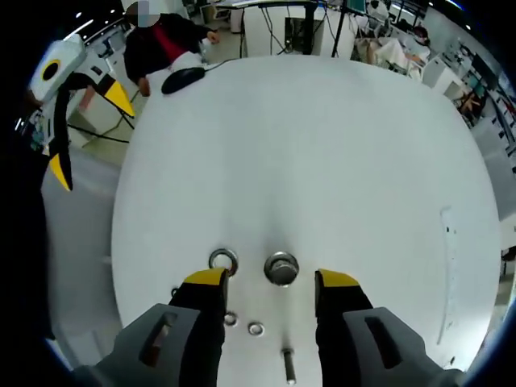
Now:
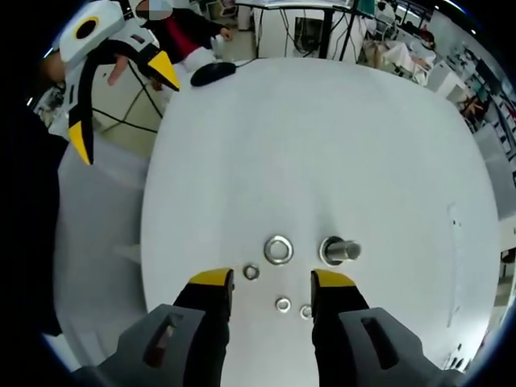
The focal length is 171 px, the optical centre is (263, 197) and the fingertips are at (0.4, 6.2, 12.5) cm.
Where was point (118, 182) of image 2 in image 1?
[92, 192]
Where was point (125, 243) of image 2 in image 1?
[100, 249]
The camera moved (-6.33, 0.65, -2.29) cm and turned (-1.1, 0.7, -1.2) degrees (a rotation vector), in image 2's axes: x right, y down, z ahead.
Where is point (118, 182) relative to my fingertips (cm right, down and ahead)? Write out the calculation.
In image 1: (92, 192)
Lens distortion: too large to triangulate
Depth by eye ~ 20.1 cm
Right of the camera ~ -23.2 cm
Down from the camera ~ -2.4 cm
From the fingertips = (right, down, depth) - fingertips = (-23.2, -2.4, 20.1) - (0.4, 6.2, 12.5) = (-23.6, -8.6, 7.6) cm
Would the fingertips close on that exact spot? no
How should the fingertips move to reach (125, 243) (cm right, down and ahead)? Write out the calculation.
In image 1: (100, 249)
Lens distortion: too large to triangulate
Depth by eye ~ 19.9 cm
Right of the camera ~ -21.9 cm
Down from the camera ~ 7.3 cm
From the fingertips = (right, down, depth) - fingertips = (-21.9, 7.3, 19.9) - (0.4, 6.2, 12.5) = (-22.3, 1.1, 7.4) cm
Would the fingertips close on that exact spot? no
